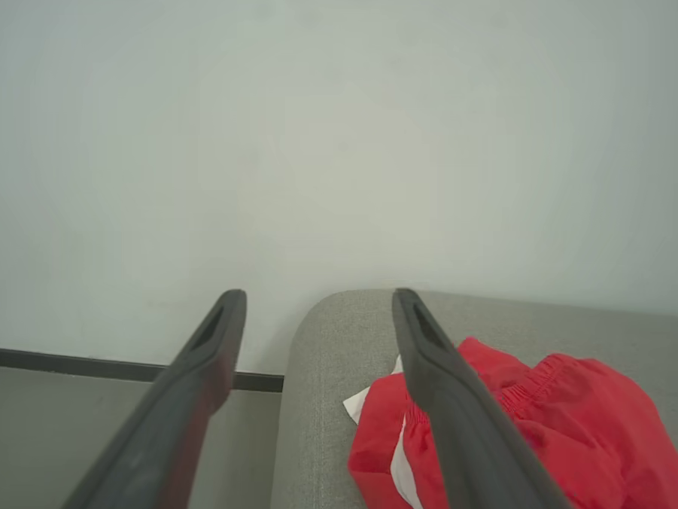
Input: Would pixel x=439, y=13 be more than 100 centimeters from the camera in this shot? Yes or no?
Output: No.
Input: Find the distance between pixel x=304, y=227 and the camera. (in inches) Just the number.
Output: 22.2
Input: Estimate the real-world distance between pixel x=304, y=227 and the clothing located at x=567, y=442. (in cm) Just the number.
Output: 43.9
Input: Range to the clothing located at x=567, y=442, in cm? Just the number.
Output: 18.7
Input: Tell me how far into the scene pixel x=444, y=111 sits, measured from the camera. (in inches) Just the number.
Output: 18.8
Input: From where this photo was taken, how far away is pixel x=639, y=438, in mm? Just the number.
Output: 189
